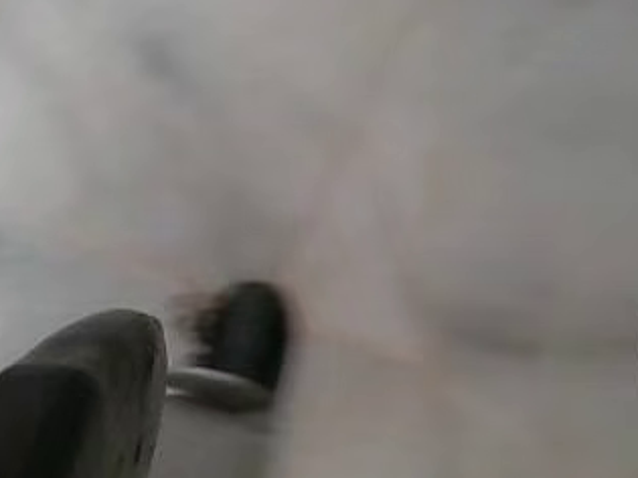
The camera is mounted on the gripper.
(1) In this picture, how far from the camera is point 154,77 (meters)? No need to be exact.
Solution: 0.61
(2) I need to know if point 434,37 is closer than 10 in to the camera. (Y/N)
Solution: N
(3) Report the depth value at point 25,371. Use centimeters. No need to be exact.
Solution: 7
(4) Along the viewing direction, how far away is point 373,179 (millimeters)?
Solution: 612
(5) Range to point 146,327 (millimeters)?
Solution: 99
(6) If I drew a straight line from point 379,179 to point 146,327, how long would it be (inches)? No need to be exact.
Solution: 20
